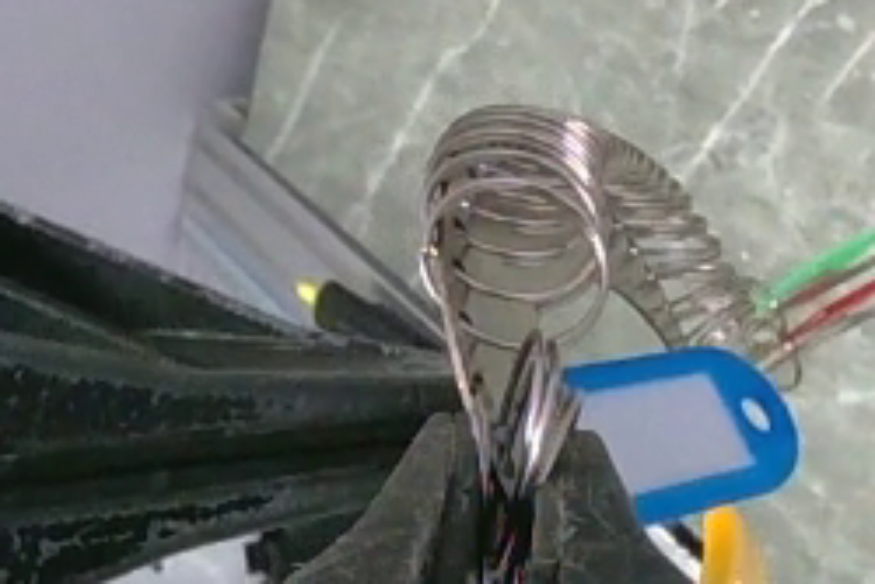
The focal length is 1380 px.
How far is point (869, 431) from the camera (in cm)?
50.8
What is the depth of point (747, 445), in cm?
17.5
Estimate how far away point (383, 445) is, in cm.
15.8
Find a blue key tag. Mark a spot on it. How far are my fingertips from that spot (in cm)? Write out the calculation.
Where the fingertips would meet: at (550, 436), depth ≈ 14.9 cm
Blue key tag: at (698, 428), depth ≈ 17.3 cm
Forward = object depth − fingertip depth = 17.3 − 14.9 = 2.4 cm
Right of the fingertips ≈ 1.8 cm
Down from the fingertips ≈ 0.2 cm
Total distance = √(forward² + right² + down²) = √(2.4² + 1.8² + 0.2²) = 3.0 cm
